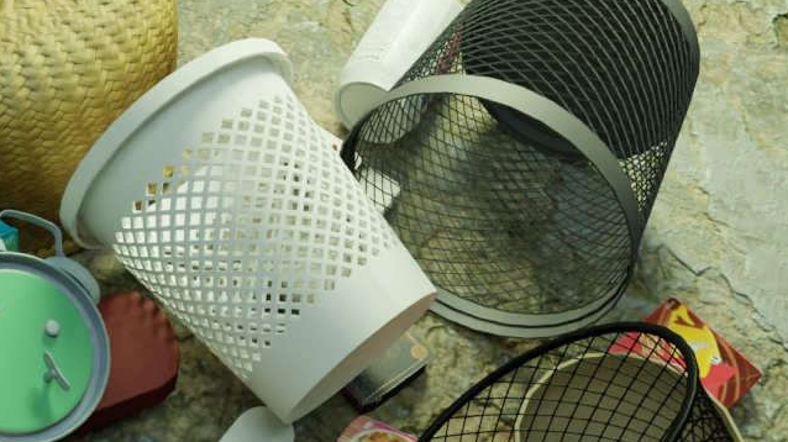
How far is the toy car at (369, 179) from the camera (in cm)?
92.0
